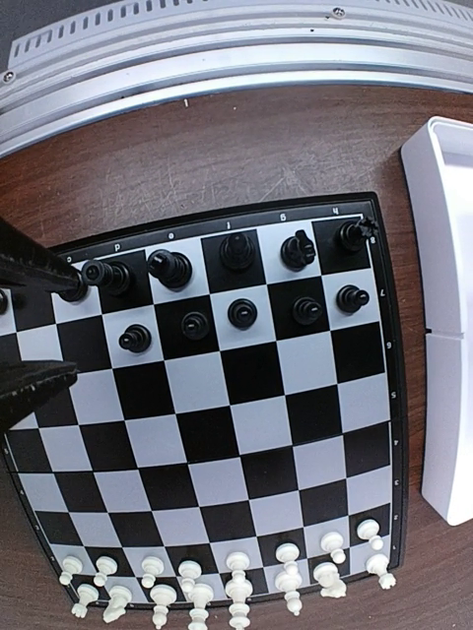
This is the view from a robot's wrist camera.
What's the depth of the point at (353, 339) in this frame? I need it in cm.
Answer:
about 18.5 cm
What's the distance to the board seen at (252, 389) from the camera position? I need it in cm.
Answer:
about 18.4 cm
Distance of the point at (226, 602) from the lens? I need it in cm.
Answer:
about 19.2 cm
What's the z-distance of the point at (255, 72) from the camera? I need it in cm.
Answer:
about 19.1 cm
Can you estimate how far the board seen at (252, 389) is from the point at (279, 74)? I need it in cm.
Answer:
about 21.3 cm
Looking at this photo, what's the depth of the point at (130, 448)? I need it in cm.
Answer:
about 18.3 cm
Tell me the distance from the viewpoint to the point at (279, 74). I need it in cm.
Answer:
about 19.1 cm
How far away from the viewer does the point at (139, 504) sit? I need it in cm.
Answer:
about 18.5 cm
